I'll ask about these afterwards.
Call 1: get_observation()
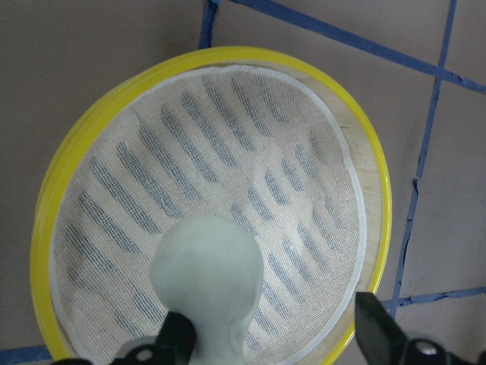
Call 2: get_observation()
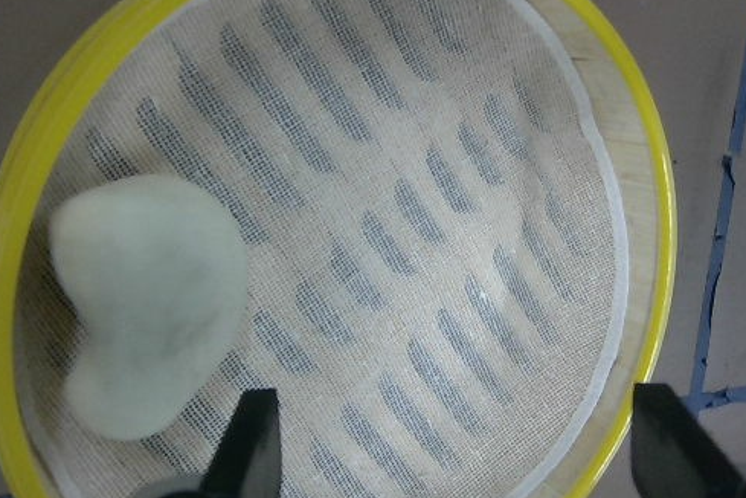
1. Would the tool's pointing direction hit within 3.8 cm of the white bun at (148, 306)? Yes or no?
no
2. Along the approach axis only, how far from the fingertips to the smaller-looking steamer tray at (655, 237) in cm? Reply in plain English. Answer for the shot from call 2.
The smaller-looking steamer tray at (655, 237) is 10.7 cm ahead.
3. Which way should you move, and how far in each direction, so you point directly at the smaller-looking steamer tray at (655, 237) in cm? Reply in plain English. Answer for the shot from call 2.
Jog 8.3 cm right and 1.8 cm up.
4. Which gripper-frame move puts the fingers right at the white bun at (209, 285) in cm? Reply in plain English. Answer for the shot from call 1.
That's 2.9 cm left, 0.8 cm up and 0.8 cm forward.
